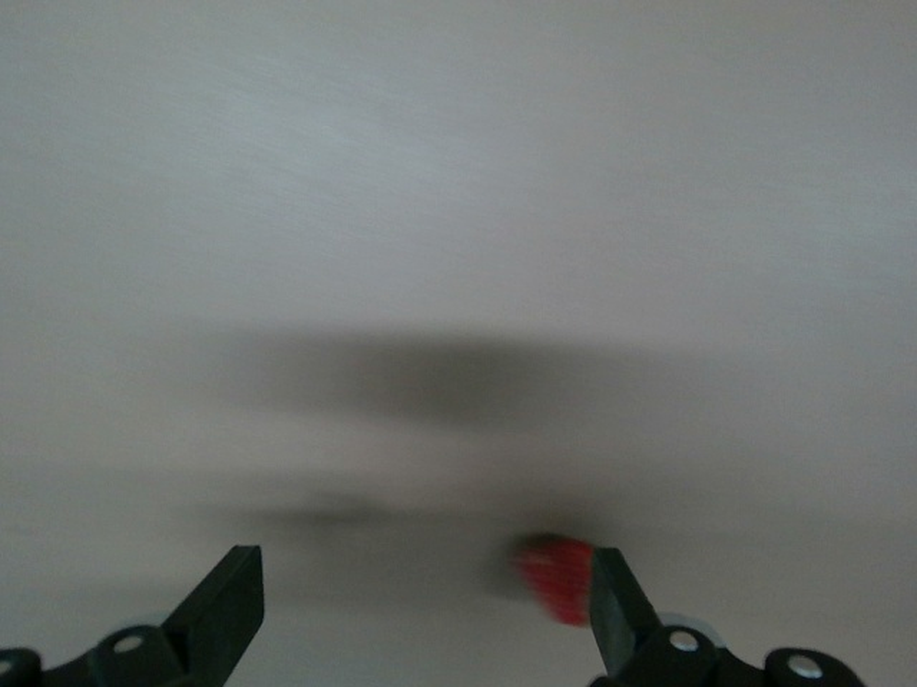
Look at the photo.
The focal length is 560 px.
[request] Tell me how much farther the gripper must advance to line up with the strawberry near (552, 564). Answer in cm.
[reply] 4.8cm
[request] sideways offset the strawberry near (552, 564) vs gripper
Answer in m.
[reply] right by 0.045m
